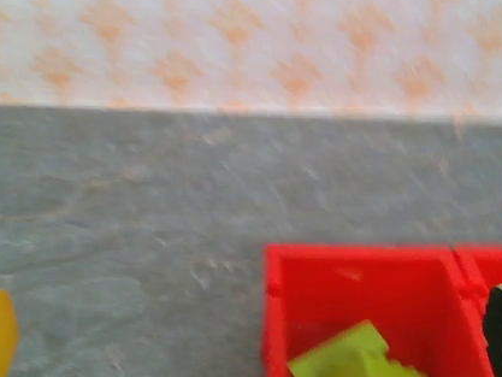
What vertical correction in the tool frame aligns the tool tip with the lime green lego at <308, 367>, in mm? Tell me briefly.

You'd move 184 millimetres down.

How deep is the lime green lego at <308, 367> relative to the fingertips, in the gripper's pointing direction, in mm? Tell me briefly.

It's 133 millimetres.

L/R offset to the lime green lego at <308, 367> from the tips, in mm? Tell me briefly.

Looks like 38 millimetres to the right.

